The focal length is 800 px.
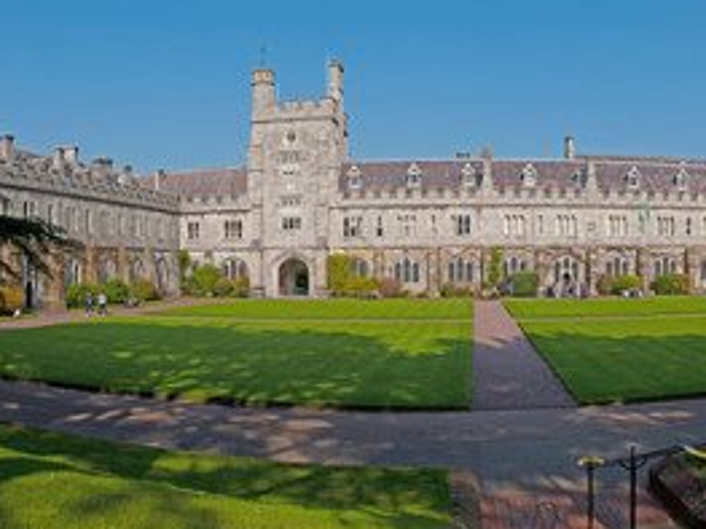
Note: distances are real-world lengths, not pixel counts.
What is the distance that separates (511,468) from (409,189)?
162ft

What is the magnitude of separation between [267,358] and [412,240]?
3938 centimetres

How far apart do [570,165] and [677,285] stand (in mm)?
13061

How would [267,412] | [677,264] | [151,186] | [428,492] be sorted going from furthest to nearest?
[151,186], [677,264], [267,412], [428,492]

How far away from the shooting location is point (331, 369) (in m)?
17.6

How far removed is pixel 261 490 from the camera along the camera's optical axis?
8687 mm

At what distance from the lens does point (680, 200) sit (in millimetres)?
56995

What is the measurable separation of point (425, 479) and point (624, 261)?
168 ft

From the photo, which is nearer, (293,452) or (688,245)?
(293,452)

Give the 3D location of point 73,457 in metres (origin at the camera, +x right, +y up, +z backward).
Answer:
(-2.99, -2.14, -9.75)

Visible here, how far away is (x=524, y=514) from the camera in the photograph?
7757mm

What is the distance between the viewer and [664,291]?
52799mm

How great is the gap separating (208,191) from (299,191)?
10.3 meters

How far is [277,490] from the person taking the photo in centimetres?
870

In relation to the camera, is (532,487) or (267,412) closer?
(532,487)

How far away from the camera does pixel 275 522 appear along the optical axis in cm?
576

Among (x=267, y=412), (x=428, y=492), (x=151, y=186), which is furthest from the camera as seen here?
(x=151, y=186)

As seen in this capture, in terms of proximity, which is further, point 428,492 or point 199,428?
point 199,428

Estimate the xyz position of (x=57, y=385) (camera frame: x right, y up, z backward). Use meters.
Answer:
(-5.46, -2.31, -16.90)

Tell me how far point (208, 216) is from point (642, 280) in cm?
3230

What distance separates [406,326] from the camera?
28.7 m

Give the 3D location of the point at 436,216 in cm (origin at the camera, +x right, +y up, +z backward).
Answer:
(620, 351, -5811)

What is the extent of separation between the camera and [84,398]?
15.4 m
